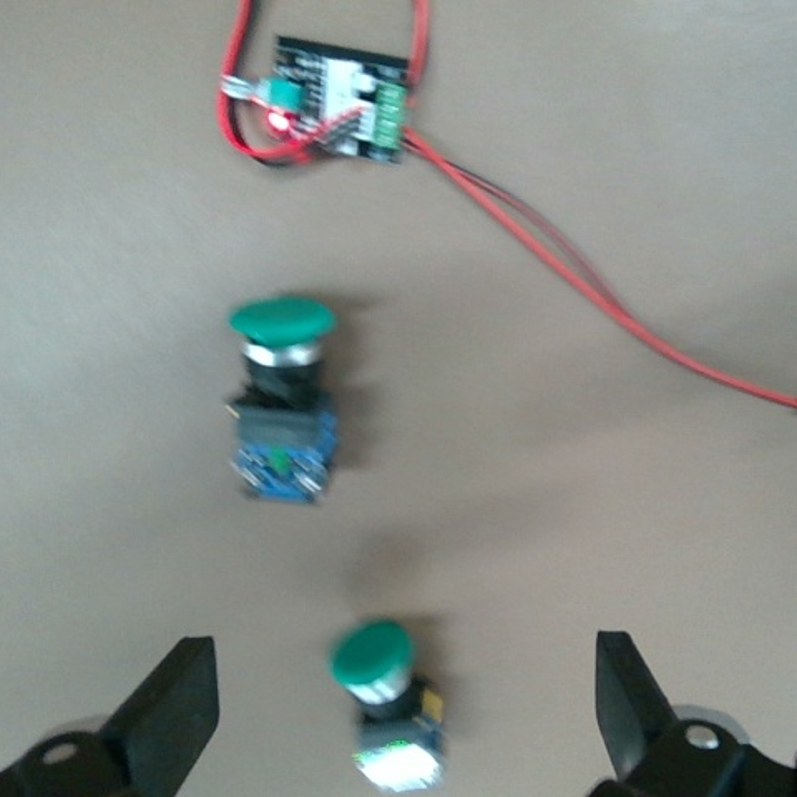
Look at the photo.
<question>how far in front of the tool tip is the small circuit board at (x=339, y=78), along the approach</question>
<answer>~7.5 centimeters</answer>
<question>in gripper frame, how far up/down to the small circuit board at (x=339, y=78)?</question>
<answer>up: 17.1 centimeters</answer>
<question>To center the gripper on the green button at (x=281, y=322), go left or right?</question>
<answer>left</answer>
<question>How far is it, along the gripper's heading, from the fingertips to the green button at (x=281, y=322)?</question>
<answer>~8.4 centimeters</answer>
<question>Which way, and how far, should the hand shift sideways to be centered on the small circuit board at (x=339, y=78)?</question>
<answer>left: 2.8 centimeters</answer>
